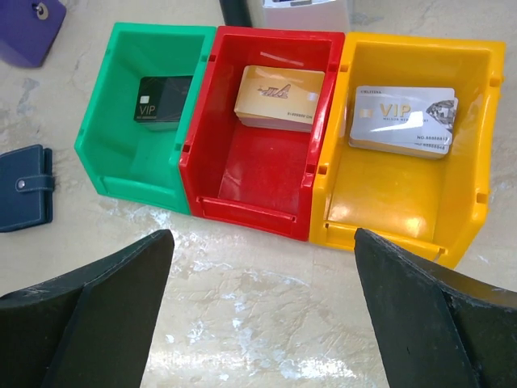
Sorting the image centre and the green bin at column 130, row 161 by x ascending, which comes first, the object or the centre? Return JSON.
Answer: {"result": "the object"}
If this picture were projected onto a translucent screen, which side would the green bin at column 130, row 161 be on for someone watching from behind it: left or right? Return JSON.
Answer: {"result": "right"}
If the camera panned left, would the card holder at column 26, row 167's distance from the centre of the view grow? Return JSON.
Answer: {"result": "no"}
Would rotating the camera to the right push the card holder at column 26, row 167 further from the centre of view? Return JSON.
Answer: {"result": "yes"}
